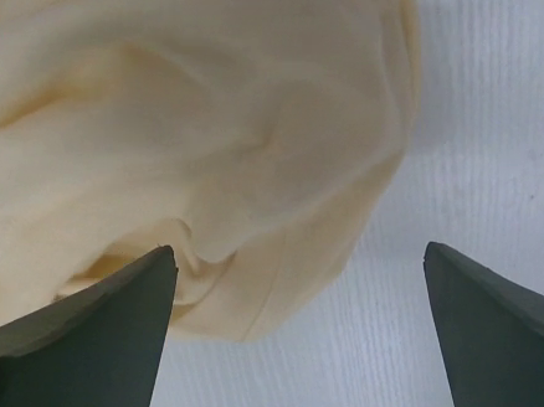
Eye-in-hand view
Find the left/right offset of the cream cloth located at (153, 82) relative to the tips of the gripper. That's 5.2 cm left.
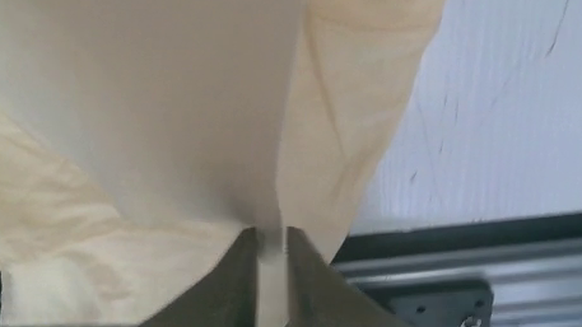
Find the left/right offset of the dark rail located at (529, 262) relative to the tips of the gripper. That's 17.2 cm right.
